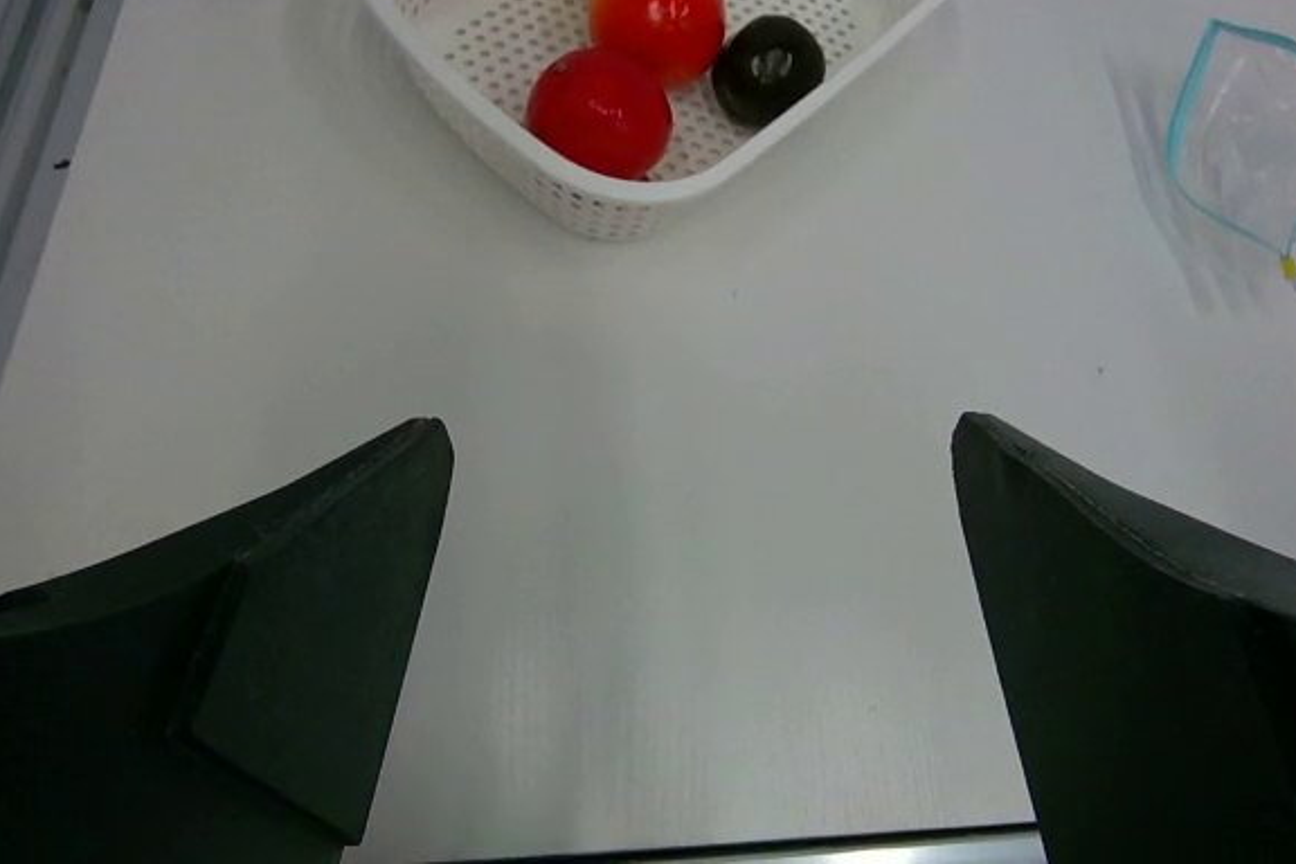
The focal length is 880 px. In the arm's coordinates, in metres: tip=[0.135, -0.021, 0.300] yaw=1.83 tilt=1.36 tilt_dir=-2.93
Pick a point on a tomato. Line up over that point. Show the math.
Tomato: at (660, 10)
Where the gripper would land: (554, 655)
Gap right in the picture ≈ 0.024 m
Gap up in the picture ≈ 0.327 m
Picture right, in the arm's axes = (cos(yaw), sin(yaw)) = (cos(1.83), sin(1.83)) = (-0.256, 0.967)
Picture up, in the arm's axes = (-sin(yaw), cos(yaw)) = (-0.967, -0.256)
Move = gap right × picture right + gap up × picture up = 0.024 × (-0.256, 0.967) + 0.327 × (-0.967, -0.256) = (-0.322, -0.061) m
Goal = tip + move = (0.135, -0.021) + (-0.322, -0.061) = (-0.187, -0.082) m
Distance to move = √((-0.322)² + (-0.061)²) = 0.328 m
Lined up to begin with (within 0.02 m)? 0.328 ≥ 0.02, so no
